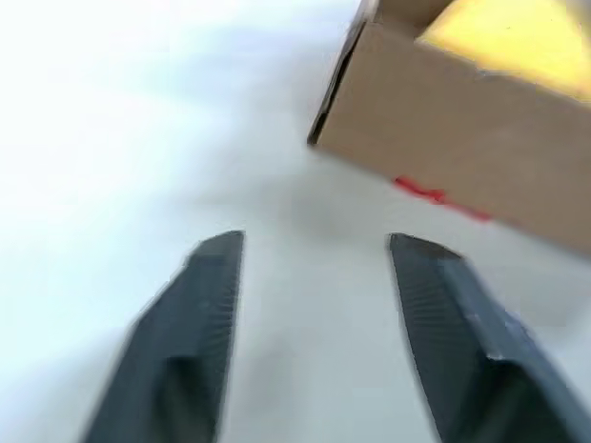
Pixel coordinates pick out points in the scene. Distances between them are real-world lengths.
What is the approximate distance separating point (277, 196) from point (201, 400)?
0.096 meters

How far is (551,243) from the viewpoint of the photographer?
16.5cm

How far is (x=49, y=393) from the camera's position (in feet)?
0.353

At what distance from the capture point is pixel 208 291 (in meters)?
0.069

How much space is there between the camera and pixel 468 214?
166mm

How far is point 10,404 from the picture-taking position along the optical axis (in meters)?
0.104

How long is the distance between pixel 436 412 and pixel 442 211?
0.104 metres

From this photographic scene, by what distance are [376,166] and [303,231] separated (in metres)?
0.049

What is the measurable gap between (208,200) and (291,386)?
0.278ft

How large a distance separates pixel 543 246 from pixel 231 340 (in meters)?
0.150

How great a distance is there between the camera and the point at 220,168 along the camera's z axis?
0.157 m

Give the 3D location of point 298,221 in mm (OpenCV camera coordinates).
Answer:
(1, 0, 144)

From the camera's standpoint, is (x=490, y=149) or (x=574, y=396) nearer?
(x=574, y=396)

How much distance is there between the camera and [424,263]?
77mm

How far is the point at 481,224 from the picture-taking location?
16.4 cm

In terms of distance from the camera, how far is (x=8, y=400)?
10.5 centimetres

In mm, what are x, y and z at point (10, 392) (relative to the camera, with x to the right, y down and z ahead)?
(-81, 49, 106)

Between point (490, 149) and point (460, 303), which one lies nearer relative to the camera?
point (460, 303)

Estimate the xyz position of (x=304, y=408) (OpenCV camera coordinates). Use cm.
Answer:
(0.2, 4.0, 8.0)
